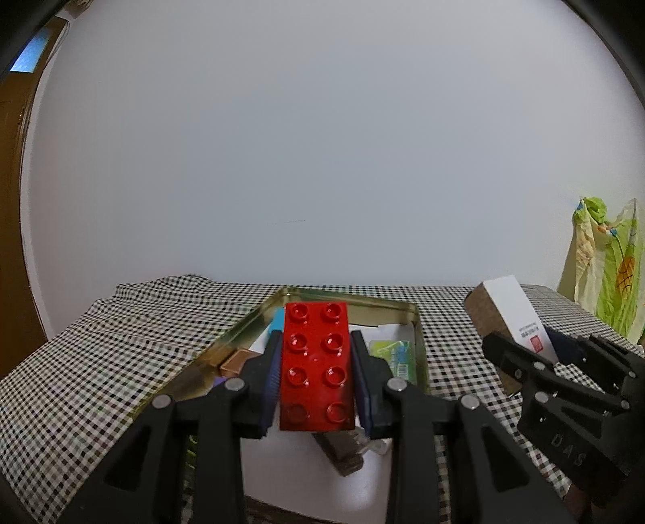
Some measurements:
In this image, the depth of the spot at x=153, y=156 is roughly 37.5 centimeters.
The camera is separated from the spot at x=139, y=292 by 35.0 centimeters.
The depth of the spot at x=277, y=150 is 37.7 centimeters.
